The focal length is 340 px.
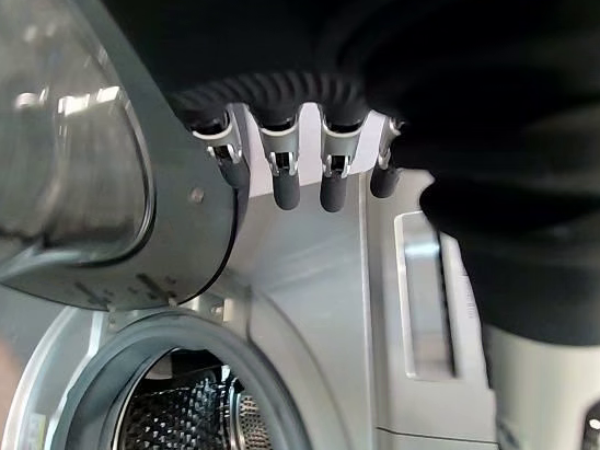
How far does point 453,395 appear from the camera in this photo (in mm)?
227

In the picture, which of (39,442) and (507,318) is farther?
(39,442)

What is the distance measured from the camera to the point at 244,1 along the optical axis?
0.061m

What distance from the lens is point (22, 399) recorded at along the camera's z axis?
40.6cm

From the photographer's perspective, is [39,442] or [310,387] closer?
[310,387]

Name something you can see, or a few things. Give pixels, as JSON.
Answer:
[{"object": "perforated steel drum", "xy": [183, 446]}]

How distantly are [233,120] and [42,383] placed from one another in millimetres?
451

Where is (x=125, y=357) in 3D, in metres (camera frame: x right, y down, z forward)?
(-0.208, 0.159, 0.408)

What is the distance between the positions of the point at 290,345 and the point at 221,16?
0.272 metres

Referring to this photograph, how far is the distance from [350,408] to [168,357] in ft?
0.930

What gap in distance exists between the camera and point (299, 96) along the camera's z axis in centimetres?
8.7

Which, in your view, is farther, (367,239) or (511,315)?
(367,239)

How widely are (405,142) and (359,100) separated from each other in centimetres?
2.4

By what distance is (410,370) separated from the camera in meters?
0.244

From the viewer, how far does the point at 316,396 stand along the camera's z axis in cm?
27.2

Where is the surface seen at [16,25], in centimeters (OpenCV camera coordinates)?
(-16.2, -11.4, 21.1)

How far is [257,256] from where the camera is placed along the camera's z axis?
0.337 meters

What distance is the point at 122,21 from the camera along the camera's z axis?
0.069 metres
